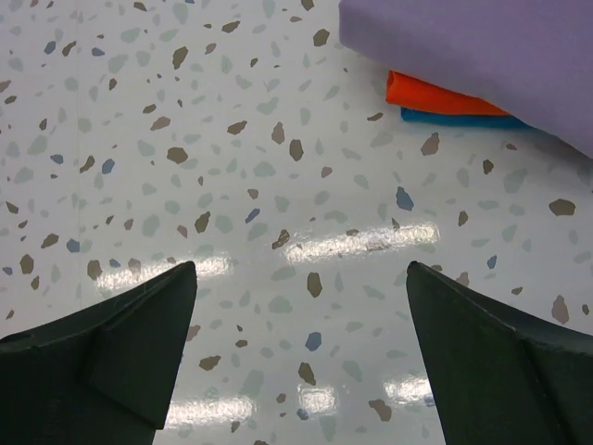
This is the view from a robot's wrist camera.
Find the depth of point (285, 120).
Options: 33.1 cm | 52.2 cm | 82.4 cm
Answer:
33.1 cm
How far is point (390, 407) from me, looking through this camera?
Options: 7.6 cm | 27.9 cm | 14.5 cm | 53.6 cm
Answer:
27.9 cm
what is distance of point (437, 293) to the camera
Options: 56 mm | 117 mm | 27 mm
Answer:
117 mm
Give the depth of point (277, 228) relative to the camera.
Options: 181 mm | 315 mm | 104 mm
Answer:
315 mm
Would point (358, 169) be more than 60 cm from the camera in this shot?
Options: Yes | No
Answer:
No
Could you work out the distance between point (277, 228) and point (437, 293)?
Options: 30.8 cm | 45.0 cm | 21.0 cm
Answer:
21.0 cm
